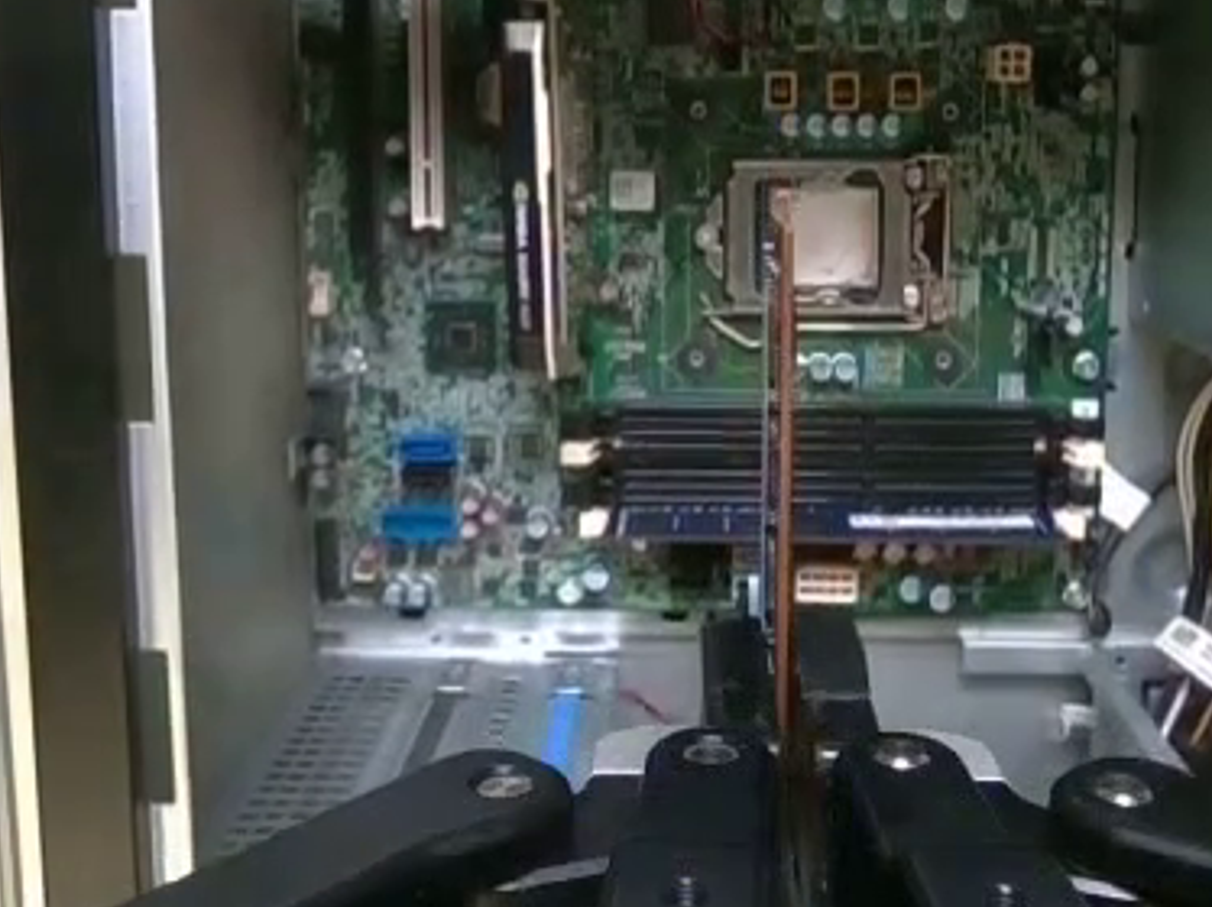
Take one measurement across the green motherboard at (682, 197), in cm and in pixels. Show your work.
Physical size ≈ 24.1 cm
Edge pixels: (309, 197), (1109, 197)
Size in pixels = 1109 − 309 = 800 px
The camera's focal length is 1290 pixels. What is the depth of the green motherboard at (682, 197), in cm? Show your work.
Depth = focal length × physical size ÷ size in pixels = 1290 × 24.1 ÷ 800 = 38.9 cm
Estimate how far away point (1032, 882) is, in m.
0.089
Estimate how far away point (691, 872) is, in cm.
9.1
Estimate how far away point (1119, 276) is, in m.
0.396
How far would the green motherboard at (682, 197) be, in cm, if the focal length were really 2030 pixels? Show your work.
Depth = focal length × physical size ÷ size in pixels = 2030 × 24.1 ÷ 800 = 61.2 cm
